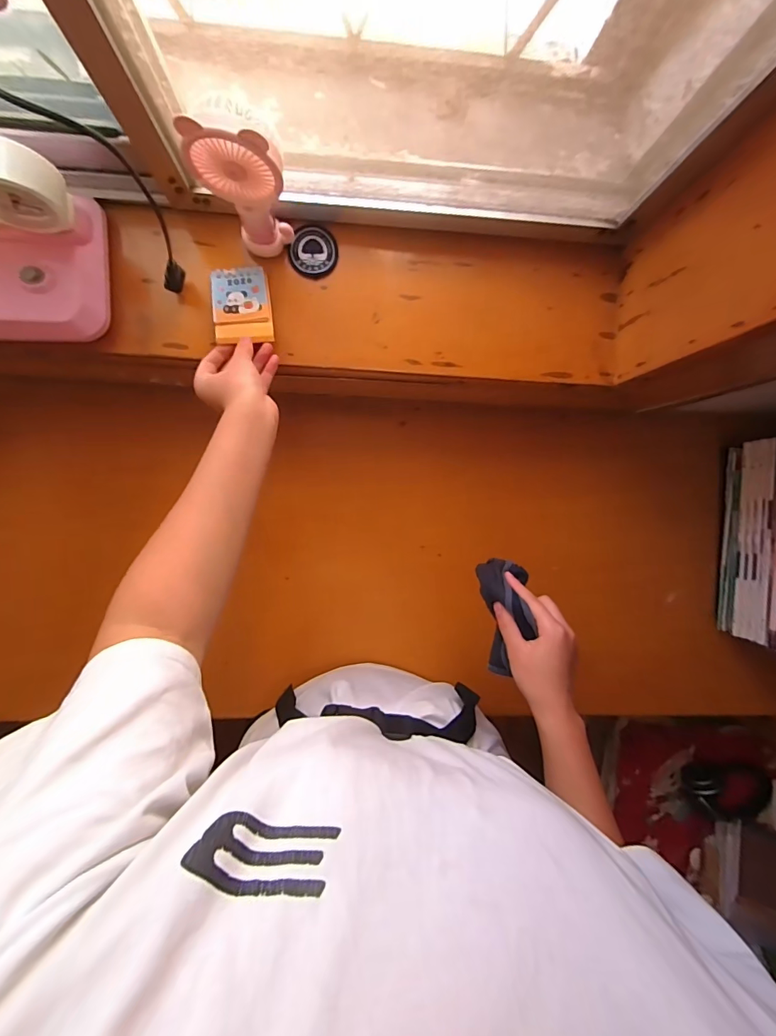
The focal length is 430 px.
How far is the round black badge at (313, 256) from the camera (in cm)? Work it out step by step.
Opposite edges: (313, 224), (313, 280)
True size ≈ 6.7 cm
Size in pixels = 280 - 224 = 56 px
Distance = focal length · true size / size in pixels = 430 · 6.7 / 56 = 51.4 cm
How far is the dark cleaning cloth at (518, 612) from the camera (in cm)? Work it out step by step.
Opposite edges: (495, 558), (510, 677)
True size ≈ 13.7 cm
Size in pixels = √((510 - 495)² + (677 - 558)²) = 120 px
Distance = focal length · true size / size in pixels = 430 · 13.7 / 120 = 49.1 cm
